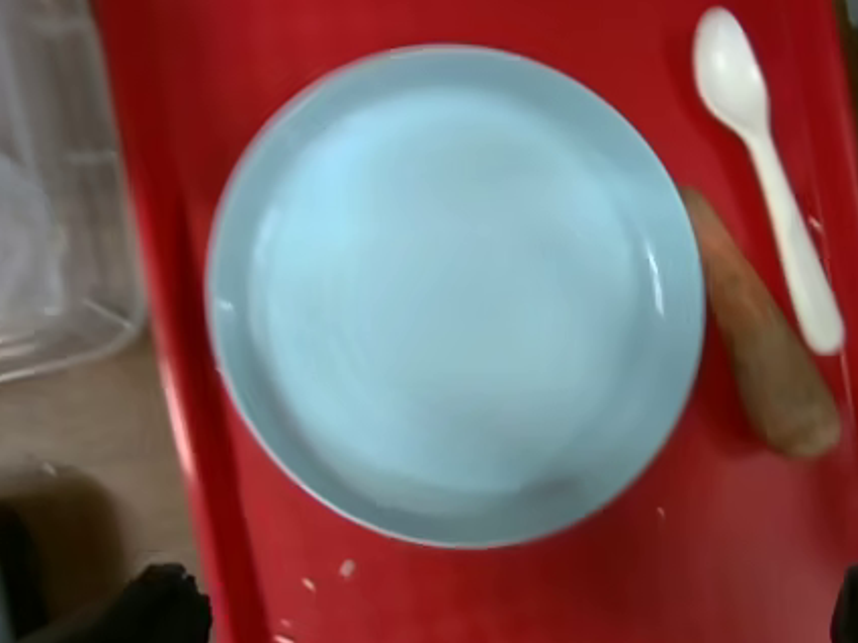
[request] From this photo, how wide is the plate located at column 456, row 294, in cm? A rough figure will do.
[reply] 19 centimeters
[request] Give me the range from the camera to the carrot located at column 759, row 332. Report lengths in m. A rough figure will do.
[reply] 0.27 meters
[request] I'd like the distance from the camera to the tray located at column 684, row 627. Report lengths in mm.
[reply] 287 millimeters
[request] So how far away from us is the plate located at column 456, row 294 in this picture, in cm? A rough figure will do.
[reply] 26 centimeters
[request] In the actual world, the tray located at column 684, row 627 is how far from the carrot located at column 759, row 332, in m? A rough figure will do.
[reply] 0.13 meters
